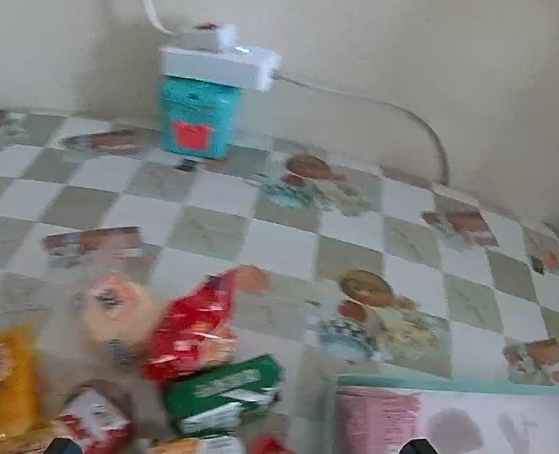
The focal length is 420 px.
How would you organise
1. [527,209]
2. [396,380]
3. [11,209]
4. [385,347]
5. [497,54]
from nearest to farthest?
[396,380] → [385,347] → [11,209] → [497,54] → [527,209]

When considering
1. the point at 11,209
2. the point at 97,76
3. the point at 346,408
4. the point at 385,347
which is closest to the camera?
the point at 346,408

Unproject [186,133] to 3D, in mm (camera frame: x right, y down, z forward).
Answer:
(-98, -105, 444)

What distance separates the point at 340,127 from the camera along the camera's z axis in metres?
0.500

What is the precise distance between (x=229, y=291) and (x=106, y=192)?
21.3cm

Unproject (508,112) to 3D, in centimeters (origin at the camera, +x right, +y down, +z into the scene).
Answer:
(27.7, -15.4, 44.7)

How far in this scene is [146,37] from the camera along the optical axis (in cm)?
44.5

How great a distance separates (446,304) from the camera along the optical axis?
14.77 inches

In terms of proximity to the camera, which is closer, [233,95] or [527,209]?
[233,95]

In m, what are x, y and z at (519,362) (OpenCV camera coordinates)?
(0.235, 0.115, 0.343)

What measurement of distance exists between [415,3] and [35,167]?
1.480 feet

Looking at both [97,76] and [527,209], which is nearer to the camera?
[97,76]

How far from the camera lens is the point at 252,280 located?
0.351 meters

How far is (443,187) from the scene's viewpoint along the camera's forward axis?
20.18 inches

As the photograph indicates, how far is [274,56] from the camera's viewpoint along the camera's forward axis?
16.27 inches

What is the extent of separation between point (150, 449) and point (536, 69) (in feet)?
1.752

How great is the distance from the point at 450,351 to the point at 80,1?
545 millimetres

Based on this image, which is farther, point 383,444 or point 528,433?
point 528,433

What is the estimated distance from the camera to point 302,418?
27.1 cm

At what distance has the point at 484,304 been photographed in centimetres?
38.6

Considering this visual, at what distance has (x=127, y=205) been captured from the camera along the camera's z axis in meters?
0.394

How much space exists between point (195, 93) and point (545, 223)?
19.69 inches

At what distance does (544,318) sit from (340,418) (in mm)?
296
